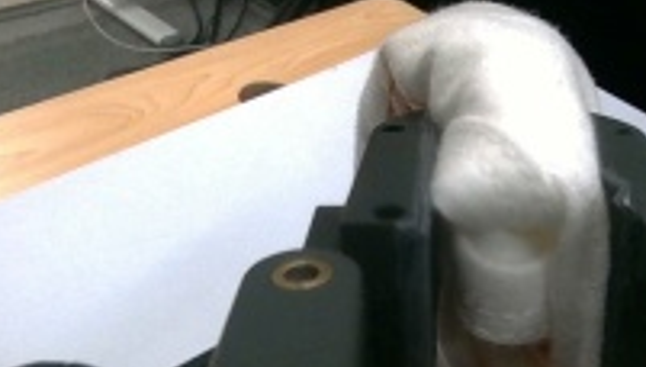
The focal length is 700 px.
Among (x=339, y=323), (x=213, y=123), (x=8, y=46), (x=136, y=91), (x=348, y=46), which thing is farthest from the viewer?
(x=8, y=46)

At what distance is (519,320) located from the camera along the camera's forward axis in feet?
0.28

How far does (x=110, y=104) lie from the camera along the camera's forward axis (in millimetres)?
549

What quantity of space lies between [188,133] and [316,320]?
1.445 feet

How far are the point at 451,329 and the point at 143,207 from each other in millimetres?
365

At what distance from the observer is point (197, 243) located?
42.0 cm

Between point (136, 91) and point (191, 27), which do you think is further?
point (191, 27)

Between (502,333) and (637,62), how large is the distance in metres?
1.20

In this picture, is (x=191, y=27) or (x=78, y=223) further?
(x=191, y=27)

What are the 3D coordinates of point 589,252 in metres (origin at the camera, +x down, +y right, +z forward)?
(0.009, 0.033, 0.083)

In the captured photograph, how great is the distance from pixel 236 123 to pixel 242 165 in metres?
0.05

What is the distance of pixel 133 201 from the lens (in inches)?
17.37

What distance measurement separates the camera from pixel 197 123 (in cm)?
50.9

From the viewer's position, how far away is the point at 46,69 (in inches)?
68.12

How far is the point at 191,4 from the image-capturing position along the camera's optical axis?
2.05m

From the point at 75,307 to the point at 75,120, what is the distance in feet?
0.64

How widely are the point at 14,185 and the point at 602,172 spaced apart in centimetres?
44.1

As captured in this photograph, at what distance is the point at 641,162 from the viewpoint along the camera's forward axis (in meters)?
0.09

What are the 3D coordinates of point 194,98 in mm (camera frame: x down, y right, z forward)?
(-65, -96, 572)

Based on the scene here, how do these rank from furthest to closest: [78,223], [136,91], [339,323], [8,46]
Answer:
[8,46] > [136,91] > [78,223] > [339,323]

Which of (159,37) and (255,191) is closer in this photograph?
(255,191)

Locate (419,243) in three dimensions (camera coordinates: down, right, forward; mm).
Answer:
(7, 11, 80)

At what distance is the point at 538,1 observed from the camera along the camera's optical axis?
127.7 centimetres
